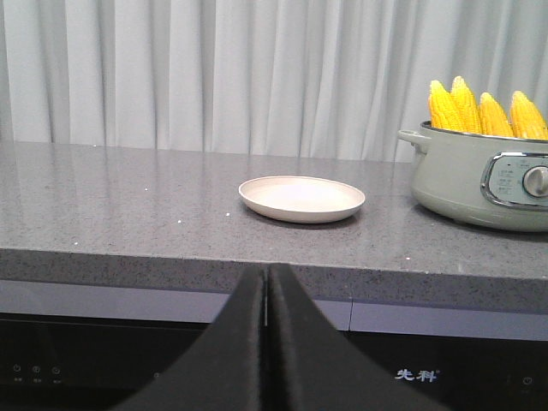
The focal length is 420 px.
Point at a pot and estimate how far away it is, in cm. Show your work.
Pixel: (474, 179)
Endpoints: (466, 222), (480, 134)
Apparent size = sqrt((480 - 466)**2 + (222 - 134)**2) = 89 px
Actual size ~ 12.2 cm
Distance from the camera = focal length * actual size / apparent size = 420 * 12.2 / 89 = 57.6 cm
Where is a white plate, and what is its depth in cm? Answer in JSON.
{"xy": [294, 199], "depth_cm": 69.9}
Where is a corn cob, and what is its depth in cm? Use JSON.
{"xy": [493, 119], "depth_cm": 71.7}
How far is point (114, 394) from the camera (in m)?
0.54
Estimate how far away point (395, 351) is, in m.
0.52
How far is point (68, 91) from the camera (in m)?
1.10
